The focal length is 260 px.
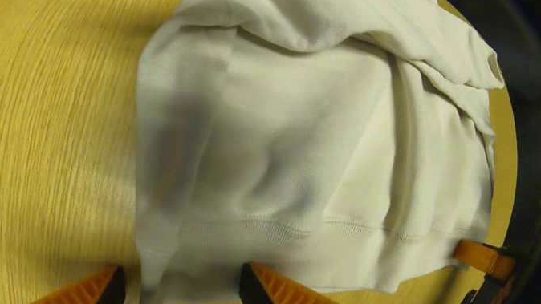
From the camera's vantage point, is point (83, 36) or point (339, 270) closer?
point (83, 36)

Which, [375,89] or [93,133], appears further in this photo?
[375,89]

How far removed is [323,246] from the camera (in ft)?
0.516

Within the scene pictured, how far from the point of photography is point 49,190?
0.360 ft

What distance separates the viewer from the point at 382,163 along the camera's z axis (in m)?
0.181

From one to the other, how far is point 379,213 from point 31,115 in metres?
0.252

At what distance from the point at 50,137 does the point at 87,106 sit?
3.3 cm

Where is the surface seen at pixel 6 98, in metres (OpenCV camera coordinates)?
(-0.160, -0.046, 0.094)

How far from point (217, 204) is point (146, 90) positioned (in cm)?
8.0

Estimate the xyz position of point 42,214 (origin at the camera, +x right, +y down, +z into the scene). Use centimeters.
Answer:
(-13.7, 4.4, 10.7)

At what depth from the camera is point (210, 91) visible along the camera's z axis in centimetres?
12.8

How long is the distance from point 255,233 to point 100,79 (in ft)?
0.458

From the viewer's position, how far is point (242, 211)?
0.140 m

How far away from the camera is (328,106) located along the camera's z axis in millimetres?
153

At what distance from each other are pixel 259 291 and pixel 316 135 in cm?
10.0

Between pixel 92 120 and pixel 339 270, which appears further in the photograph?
pixel 339 270

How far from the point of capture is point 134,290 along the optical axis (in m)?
0.123

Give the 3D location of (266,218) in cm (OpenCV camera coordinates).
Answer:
(-0.1, 4.3, 14.4)

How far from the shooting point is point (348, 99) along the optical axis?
15.7 centimetres

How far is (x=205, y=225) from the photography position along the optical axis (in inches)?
5.24

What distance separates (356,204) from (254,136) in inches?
3.63
